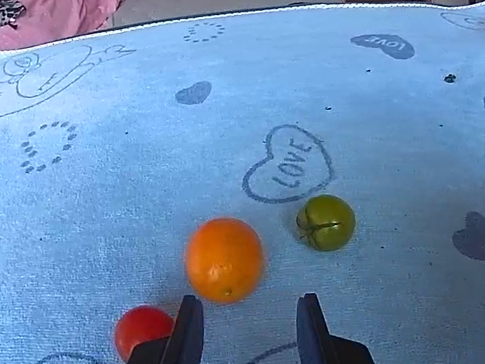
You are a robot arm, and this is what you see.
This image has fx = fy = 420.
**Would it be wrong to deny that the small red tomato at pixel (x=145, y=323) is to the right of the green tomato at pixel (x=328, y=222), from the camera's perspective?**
No

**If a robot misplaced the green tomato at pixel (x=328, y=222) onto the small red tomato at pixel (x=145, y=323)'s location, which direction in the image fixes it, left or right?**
Right

